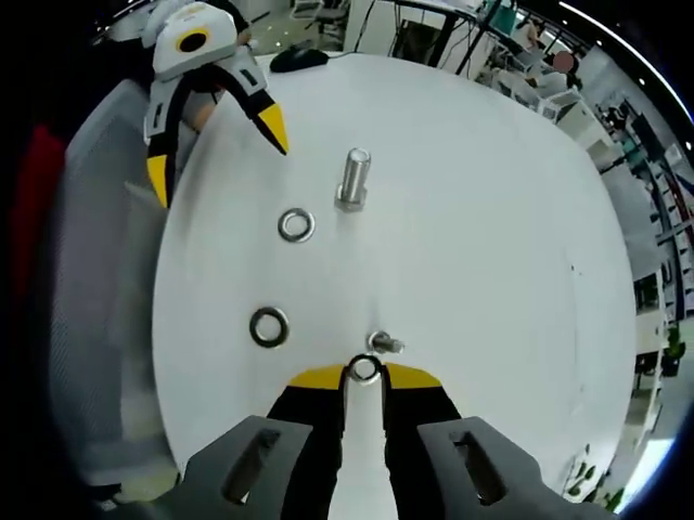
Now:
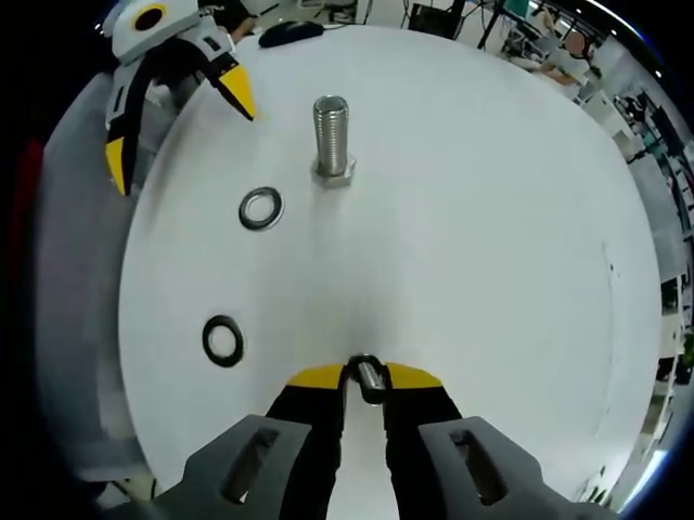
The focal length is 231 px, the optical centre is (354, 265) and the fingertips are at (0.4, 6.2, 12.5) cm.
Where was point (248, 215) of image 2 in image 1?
[286, 230]
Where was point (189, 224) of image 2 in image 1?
[229, 235]
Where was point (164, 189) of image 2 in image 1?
[196, 201]
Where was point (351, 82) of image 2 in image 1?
[359, 117]
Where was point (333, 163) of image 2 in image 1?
[352, 194]
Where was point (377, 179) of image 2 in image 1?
[386, 202]
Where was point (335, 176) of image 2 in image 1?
[353, 203]
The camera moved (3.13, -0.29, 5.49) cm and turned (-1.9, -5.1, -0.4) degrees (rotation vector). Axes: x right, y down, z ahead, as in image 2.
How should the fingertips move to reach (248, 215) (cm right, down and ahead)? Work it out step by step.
Same point in image 1: (286, 230)
Lens distortion: too large to triangulate
Estimated depth ≈ 15.2 cm
Right of the camera ≈ -7.7 cm
Down from the camera ≈ -3.7 cm
From the fingertips = (right, down, depth) − fingertips = (-7.7, -3.7, 15.2) − (0.4, 6.2, 12.5) = (-8.1, -9.9, 2.7) cm
Between the fingers? no
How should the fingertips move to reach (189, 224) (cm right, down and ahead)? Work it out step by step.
Same point in image 1: (229, 235)
Lens distortion: too large to triangulate
Estimated depth ≈ 14.9 cm
Right of the camera ≈ -13.4 cm
Down from the camera ≈ -3.3 cm
From the fingertips = (right, down, depth) − fingertips = (-13.4, -3.3, 14.9) − (0.4, 6.2, 12.5) = (-13.8, -9.5, 2.4) cm
Between the fingers? no
